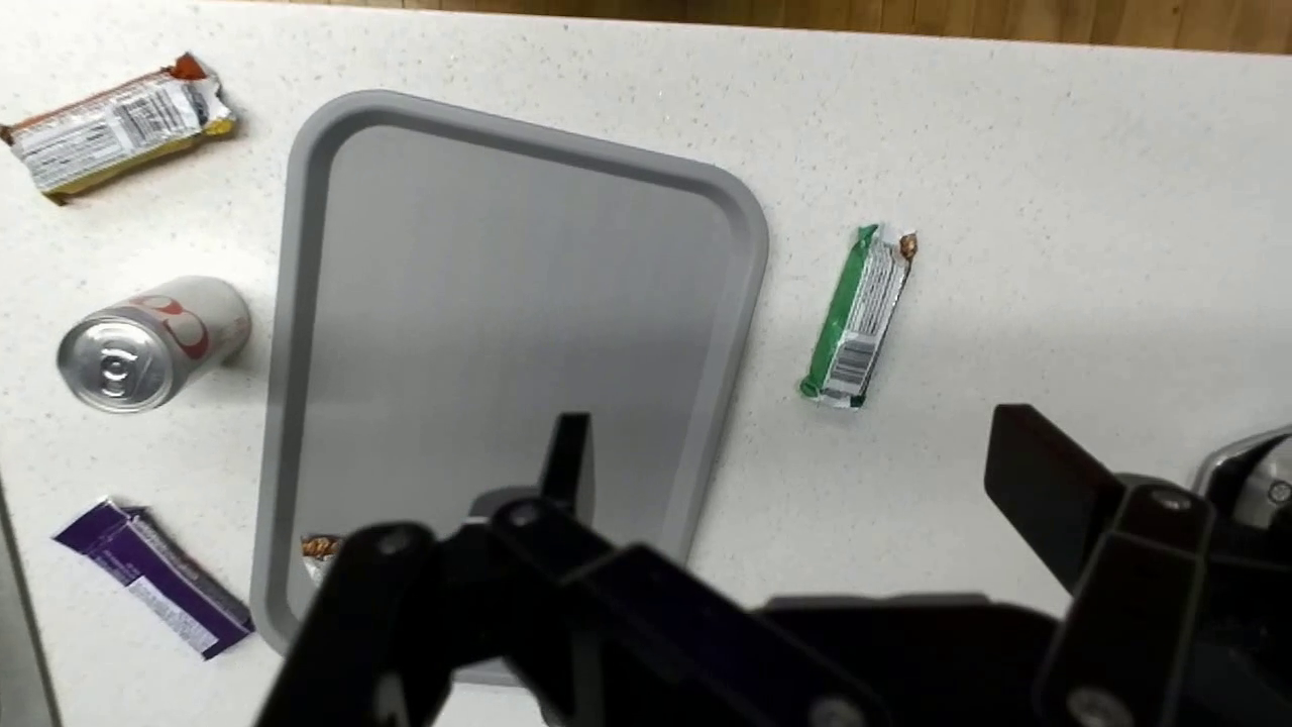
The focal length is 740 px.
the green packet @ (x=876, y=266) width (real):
4.2 centimeters
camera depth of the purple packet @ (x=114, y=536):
49.6 centimeters
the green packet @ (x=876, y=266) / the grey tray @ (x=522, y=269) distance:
24.0 centimeters
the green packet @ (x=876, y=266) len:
13.1 centimeters
